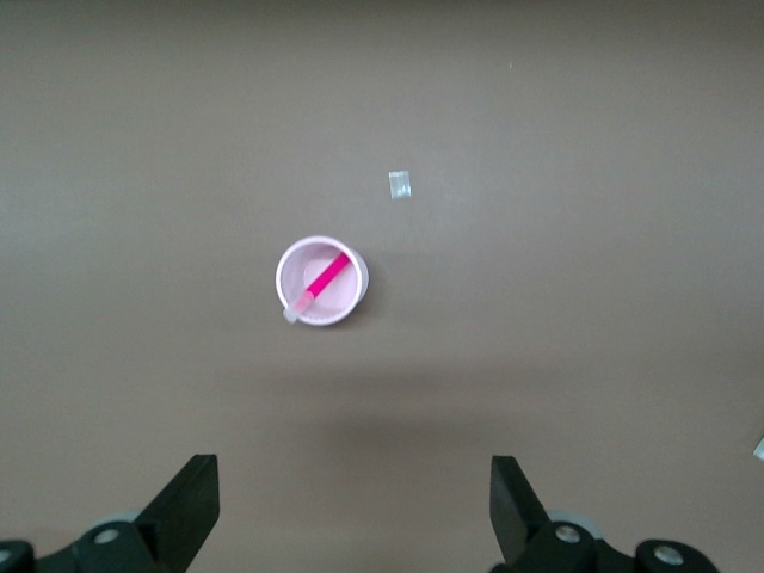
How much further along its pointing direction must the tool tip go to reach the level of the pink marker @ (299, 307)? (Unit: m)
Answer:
about 0.328 metres
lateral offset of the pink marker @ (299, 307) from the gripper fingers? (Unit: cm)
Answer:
left by 8.2 centimetres
